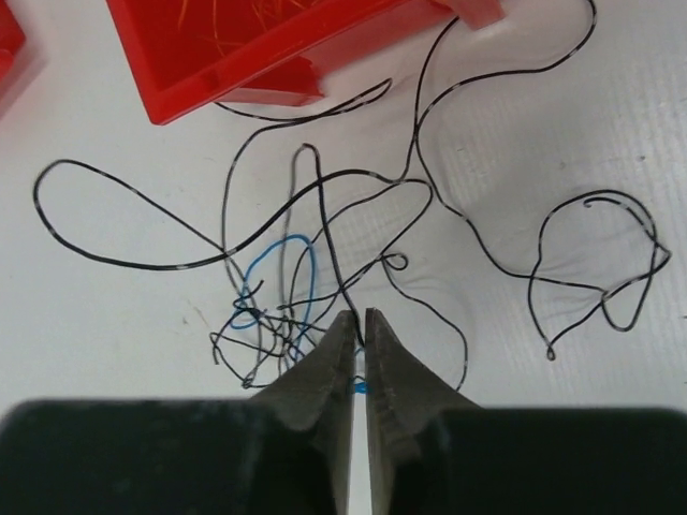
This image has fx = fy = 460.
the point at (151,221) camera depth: 0.307 metres
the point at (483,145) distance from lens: 0.209 metres
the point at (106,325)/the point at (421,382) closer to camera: The point at (421,382)
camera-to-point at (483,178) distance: 0.213 metres
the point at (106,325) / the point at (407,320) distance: 0.237 metres
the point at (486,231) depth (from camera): 0.219 metres
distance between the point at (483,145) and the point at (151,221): 0.215 metres
